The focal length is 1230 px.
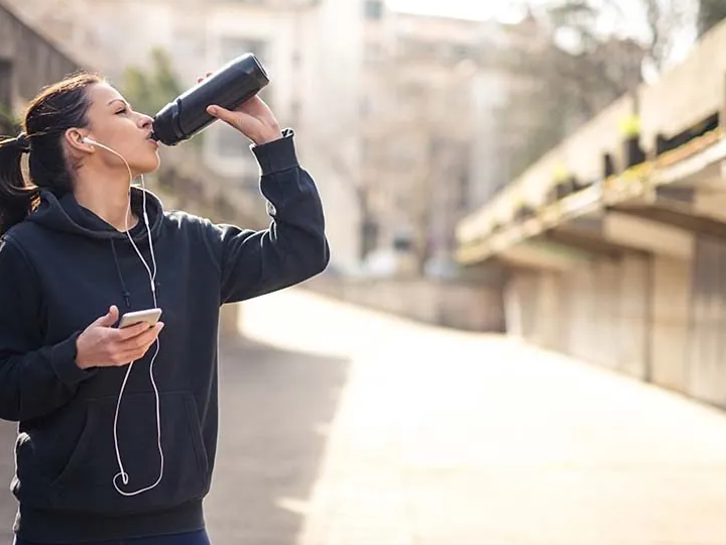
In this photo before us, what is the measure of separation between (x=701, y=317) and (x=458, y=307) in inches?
1123

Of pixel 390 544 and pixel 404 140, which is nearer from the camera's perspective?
pixel 390 544

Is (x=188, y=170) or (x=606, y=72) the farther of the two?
(x=606, y=72)

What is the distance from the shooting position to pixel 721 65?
12.6 m

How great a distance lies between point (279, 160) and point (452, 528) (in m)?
5.20

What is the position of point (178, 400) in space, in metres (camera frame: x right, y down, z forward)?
(-0.37, 0.26, 2.49)

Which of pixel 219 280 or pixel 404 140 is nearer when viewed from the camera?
pixel 219 280

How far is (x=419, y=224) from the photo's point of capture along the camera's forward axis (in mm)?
53877

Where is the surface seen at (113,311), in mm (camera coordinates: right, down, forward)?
(-467, 73, 2301)

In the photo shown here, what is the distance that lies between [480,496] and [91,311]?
664cm

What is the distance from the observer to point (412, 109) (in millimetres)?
57478

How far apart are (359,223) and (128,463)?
2320 inches

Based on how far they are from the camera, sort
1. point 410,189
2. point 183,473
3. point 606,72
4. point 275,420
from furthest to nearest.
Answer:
1. point 410,189
2. point 606,72
3. point 275,420
4. point 183,473

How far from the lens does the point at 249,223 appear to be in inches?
1387

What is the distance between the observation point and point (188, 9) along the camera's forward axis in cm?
5894

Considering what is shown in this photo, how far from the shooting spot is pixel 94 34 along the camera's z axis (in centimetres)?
5439

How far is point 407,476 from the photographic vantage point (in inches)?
384

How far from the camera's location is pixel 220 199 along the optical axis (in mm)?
28664

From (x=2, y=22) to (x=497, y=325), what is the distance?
33.1m

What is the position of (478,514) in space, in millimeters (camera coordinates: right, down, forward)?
(758, 1585, 8031)

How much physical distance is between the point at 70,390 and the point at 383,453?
8.98m

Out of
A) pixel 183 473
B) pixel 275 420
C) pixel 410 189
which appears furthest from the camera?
pixel 410 189

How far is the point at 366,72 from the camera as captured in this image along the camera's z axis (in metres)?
62.3
